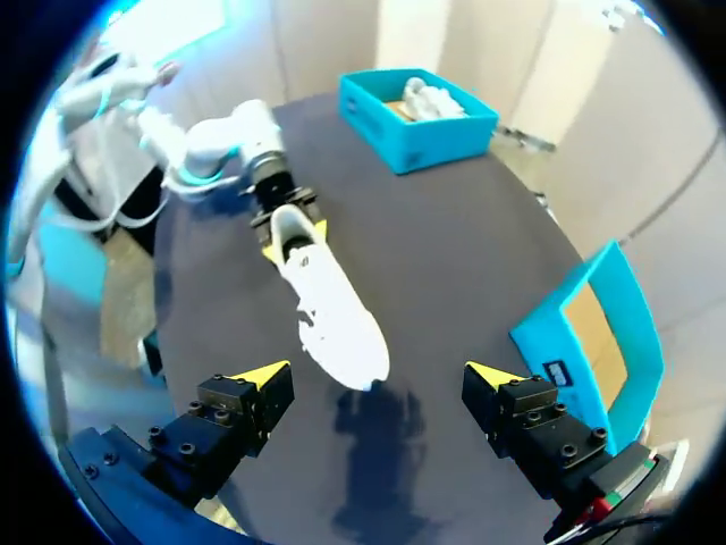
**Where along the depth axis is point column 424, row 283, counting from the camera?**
Maybe 16.2 in.

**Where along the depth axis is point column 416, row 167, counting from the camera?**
Maybe 20.1 in.

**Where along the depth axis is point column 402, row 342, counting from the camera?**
Maybe 14.6 in.

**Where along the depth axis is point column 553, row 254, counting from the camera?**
Maybe 17.8 in.

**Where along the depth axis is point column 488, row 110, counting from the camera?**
Maybe 18.1 in.

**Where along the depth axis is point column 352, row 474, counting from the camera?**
Maybe 11.1 in.

